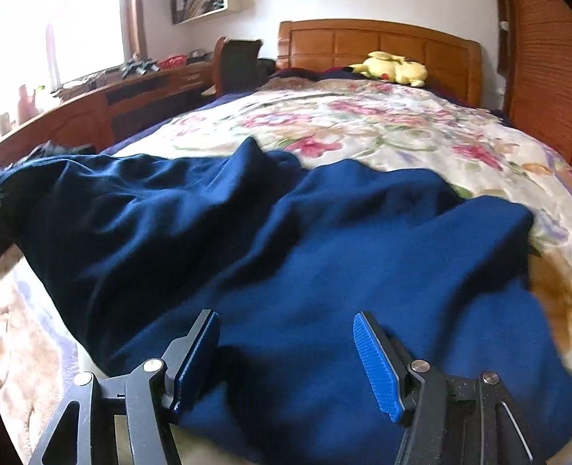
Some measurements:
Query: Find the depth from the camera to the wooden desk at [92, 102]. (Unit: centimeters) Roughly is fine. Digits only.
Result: 89
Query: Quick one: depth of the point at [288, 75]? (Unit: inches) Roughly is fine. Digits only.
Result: 62
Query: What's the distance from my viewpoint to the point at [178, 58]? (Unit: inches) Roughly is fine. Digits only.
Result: 66
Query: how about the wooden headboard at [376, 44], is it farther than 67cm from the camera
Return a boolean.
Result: true
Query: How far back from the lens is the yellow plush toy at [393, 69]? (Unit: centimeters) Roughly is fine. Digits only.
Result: 121
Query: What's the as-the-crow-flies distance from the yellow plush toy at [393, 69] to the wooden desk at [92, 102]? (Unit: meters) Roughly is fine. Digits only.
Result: 1.64
